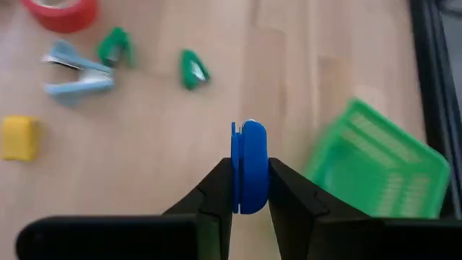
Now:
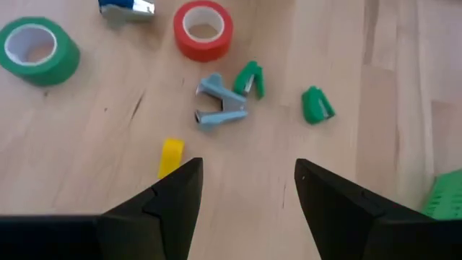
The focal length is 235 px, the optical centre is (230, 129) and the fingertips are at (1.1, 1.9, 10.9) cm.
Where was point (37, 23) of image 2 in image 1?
out of view
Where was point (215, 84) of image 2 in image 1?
[66, 52]
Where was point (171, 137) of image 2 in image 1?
[18, 115]
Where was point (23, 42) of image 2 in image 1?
out of view
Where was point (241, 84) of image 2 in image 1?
[104, 52]
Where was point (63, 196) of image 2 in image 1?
out of view
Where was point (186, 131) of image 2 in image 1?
[44, 106]
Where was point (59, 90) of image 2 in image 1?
out of view
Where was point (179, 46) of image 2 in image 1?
[35, 17]
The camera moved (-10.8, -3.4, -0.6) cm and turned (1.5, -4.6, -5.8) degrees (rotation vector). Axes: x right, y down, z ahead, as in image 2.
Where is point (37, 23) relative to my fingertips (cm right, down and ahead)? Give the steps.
In image 1: out of view, so can't triangulate
Depth ≈ 21.9 cm
Right of the camera ≈ -18.1 cm
Down from the camera ≈ -10.0 cm
Offset = (right, down, depth) - fingertips = (-18.1, -10.0, 21.9) - (1.1, 1.9, 10.9) = (-19.2, -11.9, 11.0) cm
If I closed now, would that point be between the fingertips? no
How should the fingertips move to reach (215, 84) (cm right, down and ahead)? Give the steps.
In image 1: (66, 52)
Lens distortion: small
Without the rotation = (66, 52) rotated by (-1.5, 4.6, 5.8) degrees = (101, 48)
Parallax in x = 101 - 215 = -114 px
Pixels from centre = 101 - 230 = -129 px
Depth = (focal length × move right - pixels from centre × move ahead) / parallax = (235 × (-10.8) - (-129) × (-0.6)) / (-114) = (-2538 - 77.4) / (-114) = -2615.4 / (-114) = 22.9 cm
Right of the camera = (x - centre x) × depth / focal length = (215 - 230) × 22.9 / 235 = -1.5 cm
Down from the camera = (y - centre y) × depth / focal length = (84 - 129) × 22.9 / 235 = -4.4 cm
Offset = (right, down, depth) - fingertips = (-1.5, -4.4, 22.9) - (1.1, 1.9, 10.9) = (-2.6, -6.3, 12.0) cm
If I closed now, would that point be between the fingertips? no
